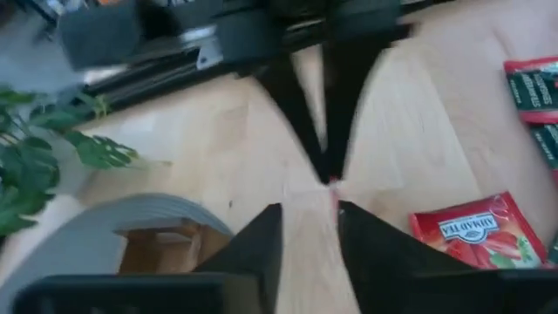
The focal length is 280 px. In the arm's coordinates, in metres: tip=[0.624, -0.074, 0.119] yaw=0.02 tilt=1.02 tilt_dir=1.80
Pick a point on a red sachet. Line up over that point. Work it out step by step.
Red sachet: at (479, 230)
Where the gripper would land: (347, 279)
Gap right in the image ≈ 0.085 m
Gap up in the image ≈ 0.018 m
Image right, in the arm's axes = (cos(yaw), sin(yaw)) = (cos(0.02), sin(0.02)) = (1.000, 0.020)
Image up, in the arm's axes = (-sin(yaw), cos(yaw)) = (-0.020, 1.000)
Move = gap right × image right + gap up × image up = 0.085 × (1.000, 0.020) + 0.018 × (-0.020, 1.000) = (0.085, 0.020) m
New position = tip + move = (0.624, -0.074) + (0.085, 0.020) = (0.709, -0.054) m
Length of the move = √(0.085² + 0.020²) = 0.087 m
Lined up to begin with (within 0.02 m)? 0.087 ≥ 0.02, so no
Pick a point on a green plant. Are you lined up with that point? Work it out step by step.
Green plant: at (37, 114)
Where the gripper would land: (347, 279)
Gap right in the image ≈ -0.294 m
Gap up in the image ≈ 0.168 m
Image right, in the arm's axes = (cos(yaw), sin(yaw)) = (cos(0.02), sin(0.02)) = (1.000, 0.020)
Image up, in the arm's axes = (-sin(yaw), cos(yaw)) = (-0.020, 1.000)
Move = gap right × image right + gap up × image up = -0.294 × (1.000, 0.020) + 0.168 × (-0.020, 1.000) = (-0.297, 0.162) m
New position = tip + move = (0.624, -0.074) + (-0.297, 0.162) = (0.327, 0.088) m
Length of the move = √((-0.297)² + 0.162²) = 0.338 m
Lined up (within 0.02 m)? 0.338 ≥ 0.02, so no
